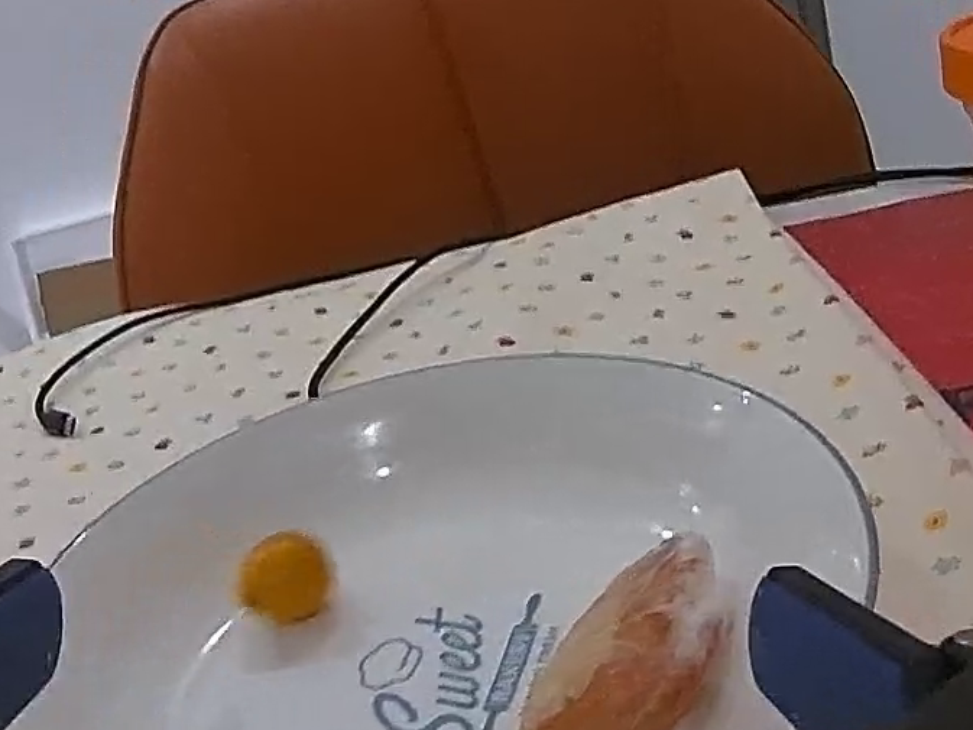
Prompt: The small orange round fruit at 284,577 should sit in the middle of the final image. Adding canvas is not allowed, only trimming: which side, left or right?
Response: Right

Prompt: Which direction, left or right, would you tug the small orange round fruit at 284,577 to get it farther from the middle of the image?
Response: Left

